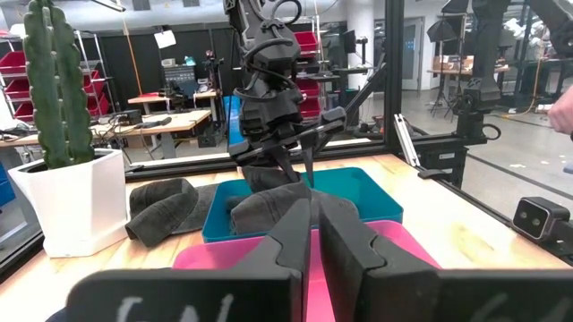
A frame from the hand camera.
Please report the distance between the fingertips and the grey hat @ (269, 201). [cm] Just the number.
27.3
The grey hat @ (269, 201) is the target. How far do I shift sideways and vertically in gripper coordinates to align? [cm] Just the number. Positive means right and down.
[-3.6, 12.0]
